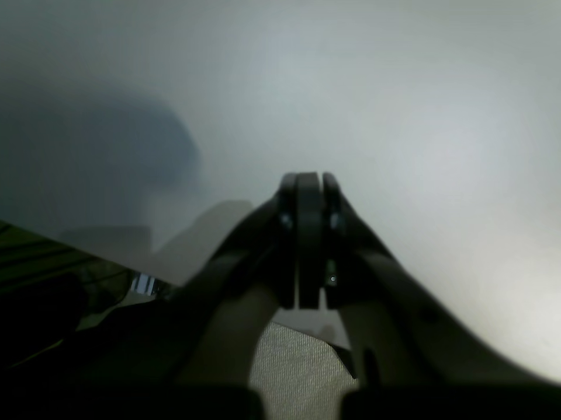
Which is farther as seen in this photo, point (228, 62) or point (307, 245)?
point (228, 62)

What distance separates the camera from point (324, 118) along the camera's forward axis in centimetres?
17.8

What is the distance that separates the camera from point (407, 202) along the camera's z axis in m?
0.17

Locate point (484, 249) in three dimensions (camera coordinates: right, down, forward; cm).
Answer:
(11.0, 2.1, 16.2)

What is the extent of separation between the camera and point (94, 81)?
0.652ft

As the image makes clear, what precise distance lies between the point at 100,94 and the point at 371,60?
0.16 metres

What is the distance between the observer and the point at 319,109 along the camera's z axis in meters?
0.18

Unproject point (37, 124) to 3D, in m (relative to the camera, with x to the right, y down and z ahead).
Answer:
(-0.145, -0.051, 0.202)

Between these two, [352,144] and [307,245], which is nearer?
[307,245]

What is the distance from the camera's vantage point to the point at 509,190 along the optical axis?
160 mm

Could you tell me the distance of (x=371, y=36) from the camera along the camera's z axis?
0.568 ft

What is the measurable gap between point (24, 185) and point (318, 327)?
195 millimetres

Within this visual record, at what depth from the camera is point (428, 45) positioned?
0.17 metres

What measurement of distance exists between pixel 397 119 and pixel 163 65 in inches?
5.48

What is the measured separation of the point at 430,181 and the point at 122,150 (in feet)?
0.59

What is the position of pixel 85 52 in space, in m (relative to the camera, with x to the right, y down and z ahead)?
(-0.116, -0.095, 0.199)

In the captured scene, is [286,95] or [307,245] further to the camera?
[286,95]

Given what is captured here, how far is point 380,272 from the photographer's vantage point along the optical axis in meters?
0.07

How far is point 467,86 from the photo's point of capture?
16.4 cm

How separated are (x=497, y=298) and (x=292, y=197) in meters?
0.14

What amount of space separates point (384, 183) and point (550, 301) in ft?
0.35
